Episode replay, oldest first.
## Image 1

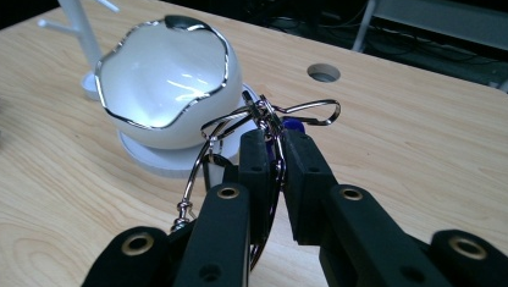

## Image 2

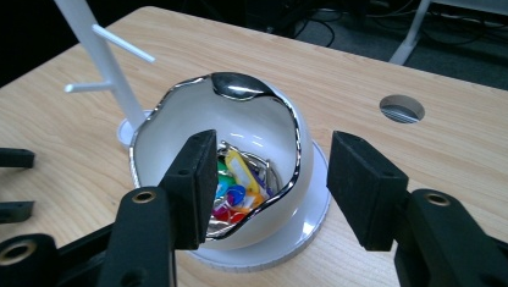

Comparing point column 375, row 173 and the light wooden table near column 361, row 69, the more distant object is the light wooden table near column 361, row 69.
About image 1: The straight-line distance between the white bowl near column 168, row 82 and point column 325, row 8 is 207.8 centimeters.
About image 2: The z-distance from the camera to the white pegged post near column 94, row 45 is 22.5 centimeters.
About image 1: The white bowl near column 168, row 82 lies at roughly 23.1 centimeters from the camera.
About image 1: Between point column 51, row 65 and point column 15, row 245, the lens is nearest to point column 15, row 245.
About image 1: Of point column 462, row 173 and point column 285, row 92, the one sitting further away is point column 285, row 92.
